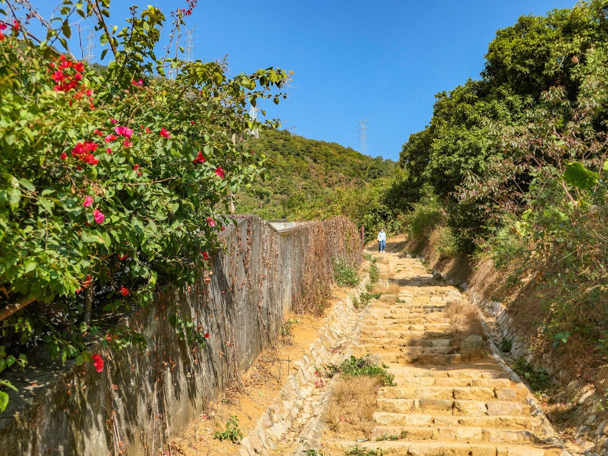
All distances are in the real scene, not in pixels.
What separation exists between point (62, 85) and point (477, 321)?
10.1 metres

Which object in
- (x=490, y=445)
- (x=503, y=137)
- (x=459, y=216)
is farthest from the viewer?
(x=459, y=216)

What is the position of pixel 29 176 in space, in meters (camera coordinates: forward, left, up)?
(2.44, 1.47, 0.27)

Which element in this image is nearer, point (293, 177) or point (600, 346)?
point (600, 346)

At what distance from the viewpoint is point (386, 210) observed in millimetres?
36682

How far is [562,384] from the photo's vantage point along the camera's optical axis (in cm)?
749

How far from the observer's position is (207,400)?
18.2ft

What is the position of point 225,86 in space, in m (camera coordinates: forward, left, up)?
(4.50, 0.77, 1.37)

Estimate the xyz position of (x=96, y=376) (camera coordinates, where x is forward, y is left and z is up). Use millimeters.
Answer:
(3410, 1542, -1099)

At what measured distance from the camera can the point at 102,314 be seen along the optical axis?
3741mm

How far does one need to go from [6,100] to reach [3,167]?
1.06 feet

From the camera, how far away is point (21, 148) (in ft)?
7.14

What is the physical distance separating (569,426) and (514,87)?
1304cm

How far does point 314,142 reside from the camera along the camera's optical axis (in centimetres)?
7518

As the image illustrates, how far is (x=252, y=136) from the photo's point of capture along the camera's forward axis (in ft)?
16.1

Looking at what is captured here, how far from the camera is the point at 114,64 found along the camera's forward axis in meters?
3.47

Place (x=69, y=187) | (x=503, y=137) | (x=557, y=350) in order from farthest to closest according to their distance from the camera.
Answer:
(x=503, y=137) → (x=557, y=350) → (x=69, y=187)

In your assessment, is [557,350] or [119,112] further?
[557,350]

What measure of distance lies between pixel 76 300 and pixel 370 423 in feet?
16.0

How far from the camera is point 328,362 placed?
933 cm

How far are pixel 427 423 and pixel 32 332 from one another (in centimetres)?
560

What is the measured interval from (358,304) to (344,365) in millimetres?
5906

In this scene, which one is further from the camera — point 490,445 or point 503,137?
point 503,137
